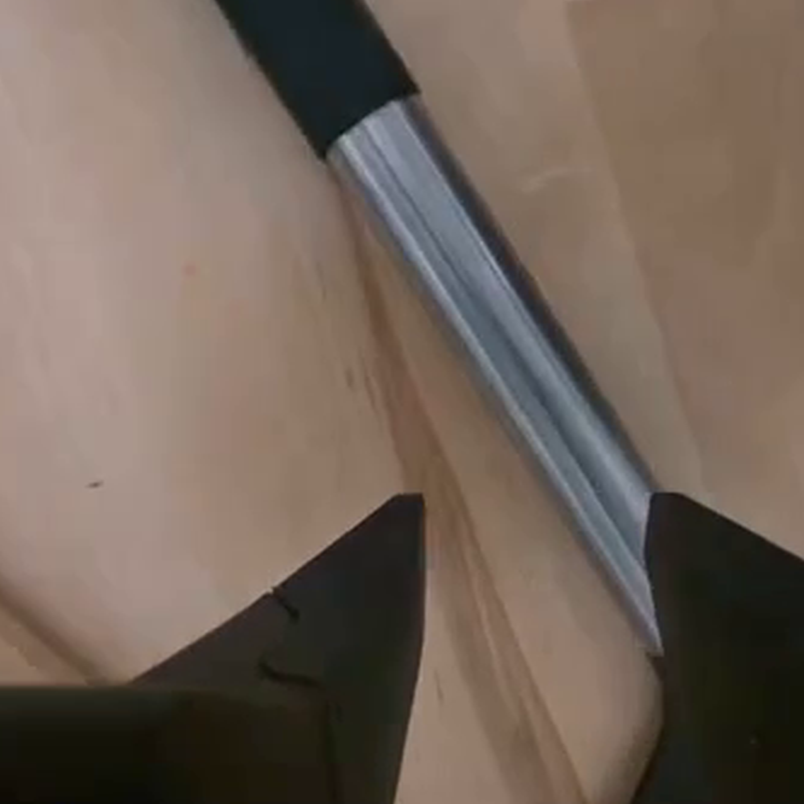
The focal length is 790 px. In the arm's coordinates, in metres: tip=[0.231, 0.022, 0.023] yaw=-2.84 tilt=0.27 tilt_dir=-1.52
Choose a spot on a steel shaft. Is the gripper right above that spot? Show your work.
Steel shaft: at (493, 336)
Going straight down, the gripper lands at: (520, 476)
Error right in the picture ≈ -0.006 m
Error up in the picture ≈ 0.026 m
Picture right, in the arm's axes = (cos(yaw), sin(yaw)) = (cos(-2.84), sin(-2.84)) = (-0.955, -0.297)
Picture up, in the arm's axes = (-sin(yaw), cos(yaw)) = (0.297, -0.955)
Move = error right · picture right + error up · picture up = -0.006 · (-0.955, -0.297) + 0.026 · (0.297, -0.955) = (0.013, -0.023) m
New position = tip + move = (0.231, 0.022) + (0.013, -0.023) = (0.244, -0.001) m
Distance to move = √(0.013² + (-0.023)²) = 0.026 m
Lined up (within 0.02 m)? 0.026 ≥ 0.02, so no
